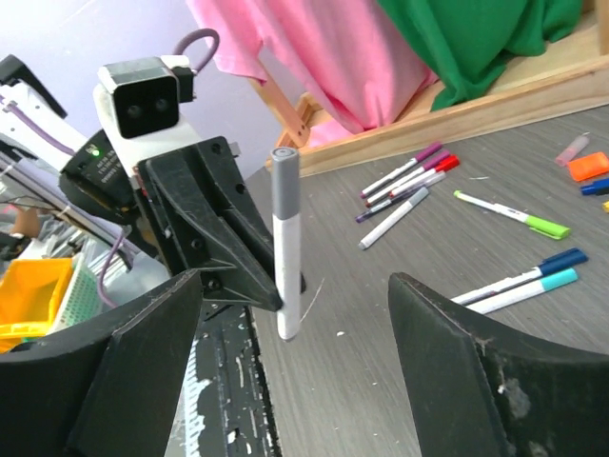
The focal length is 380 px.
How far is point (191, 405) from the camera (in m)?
0.524
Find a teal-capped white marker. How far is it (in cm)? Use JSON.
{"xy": [565, 276], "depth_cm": 34.7}
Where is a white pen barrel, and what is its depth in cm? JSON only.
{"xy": [286, 159], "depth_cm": 15.4}
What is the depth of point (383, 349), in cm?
41.5
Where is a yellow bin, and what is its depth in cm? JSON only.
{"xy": [34, 285], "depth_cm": 84.2}
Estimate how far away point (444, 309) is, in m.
0.098
